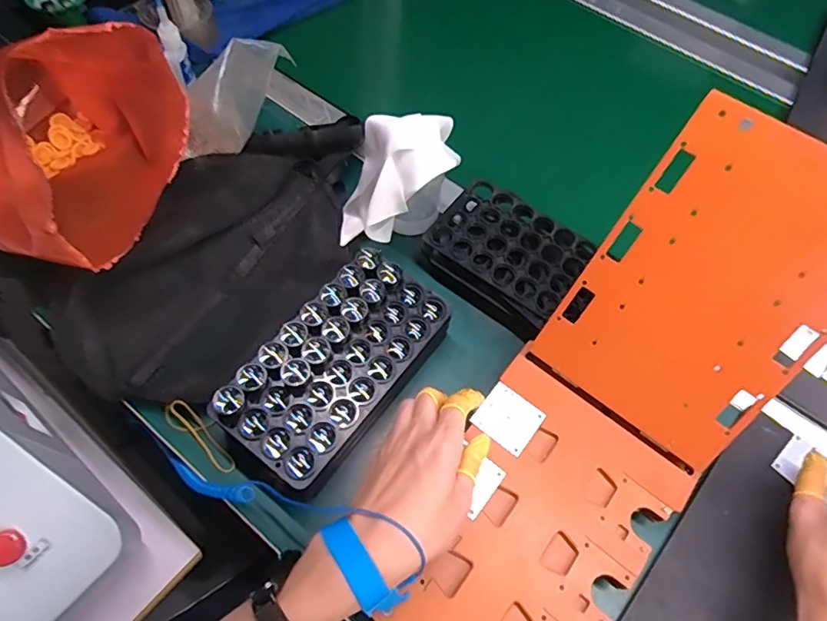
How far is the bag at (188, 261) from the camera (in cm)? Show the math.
Edge pixels: (82, 382), (363, 129)
True size ≈ 37.6 cm
Apparent size = √((363 − 82)² + (382 − 129)²) = 378 px
Focal length ≈ 530 px
Distance = focal length × true size ÷ apparent size = 530 × 37.6 ÷ 378 = 52.7 cm
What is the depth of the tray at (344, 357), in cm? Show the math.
Edge pixels: (403, 271), (243, 465)
True size ≈ 21.1 cm
Apparent size = √((403 − 243)² + (465 − 271)²) = 251 px
Distance = focal length × true size ÷ apparent size = 530 × 21.1 ÷ 251 = 44.6 cm
